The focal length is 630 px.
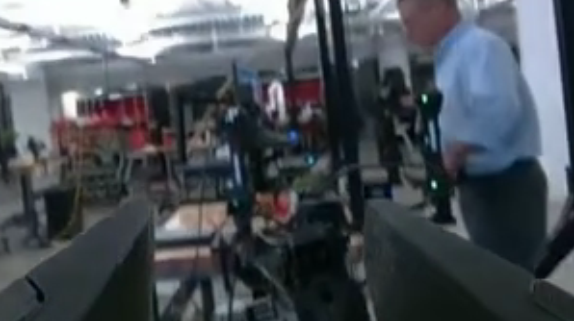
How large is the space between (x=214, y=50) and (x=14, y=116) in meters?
1.847

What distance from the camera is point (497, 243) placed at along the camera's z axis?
7.338 feet

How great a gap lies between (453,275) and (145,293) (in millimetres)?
44

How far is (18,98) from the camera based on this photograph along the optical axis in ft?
17.091

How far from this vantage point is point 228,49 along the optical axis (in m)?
5.239

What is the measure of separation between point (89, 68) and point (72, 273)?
5469mm

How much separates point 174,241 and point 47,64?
383.1 centimetres

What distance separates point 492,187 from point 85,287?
2247 mm

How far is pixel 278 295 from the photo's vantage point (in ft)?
2.300

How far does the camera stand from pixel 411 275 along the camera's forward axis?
0.091 meters

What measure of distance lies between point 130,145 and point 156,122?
1.004 ft

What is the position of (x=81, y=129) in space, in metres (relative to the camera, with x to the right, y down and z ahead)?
(-1.773, -0.263, 5.215)

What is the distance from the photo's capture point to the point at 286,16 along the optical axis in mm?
5248

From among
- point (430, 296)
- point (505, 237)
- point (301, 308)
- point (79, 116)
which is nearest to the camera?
point (430, 296)

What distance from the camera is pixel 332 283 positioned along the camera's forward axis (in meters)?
0.694

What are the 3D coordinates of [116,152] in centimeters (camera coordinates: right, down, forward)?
(-146.6, -6.4, 522.9)

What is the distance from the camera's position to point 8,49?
518.1 centimetres

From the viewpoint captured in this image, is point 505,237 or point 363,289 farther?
point 505,237

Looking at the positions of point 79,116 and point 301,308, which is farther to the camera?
point 79,116

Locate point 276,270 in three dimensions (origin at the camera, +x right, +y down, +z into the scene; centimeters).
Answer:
(-1.4, 12.4, 72.2)

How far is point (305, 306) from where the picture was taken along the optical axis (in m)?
0.693

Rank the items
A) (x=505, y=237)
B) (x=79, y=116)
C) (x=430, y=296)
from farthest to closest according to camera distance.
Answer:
(x=79, y=116) → (x=505, y=237) → (x=430, y=296)
